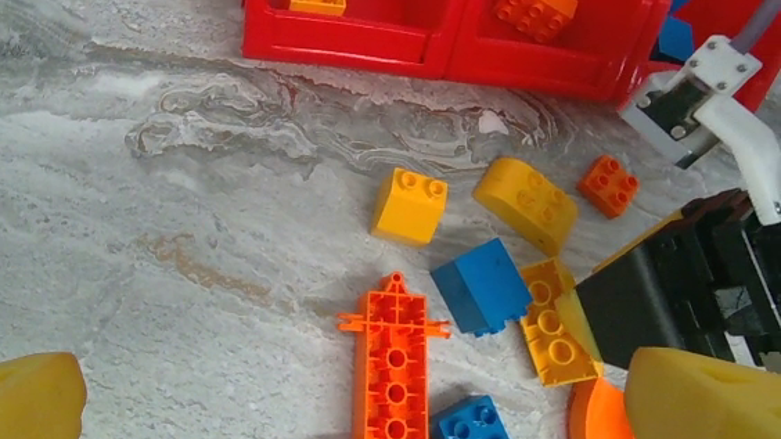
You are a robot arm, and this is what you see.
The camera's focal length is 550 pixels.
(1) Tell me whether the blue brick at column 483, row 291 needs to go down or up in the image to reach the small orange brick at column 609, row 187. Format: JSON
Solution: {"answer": "up"}
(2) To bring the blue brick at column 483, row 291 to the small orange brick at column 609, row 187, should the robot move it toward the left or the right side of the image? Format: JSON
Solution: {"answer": "right"}
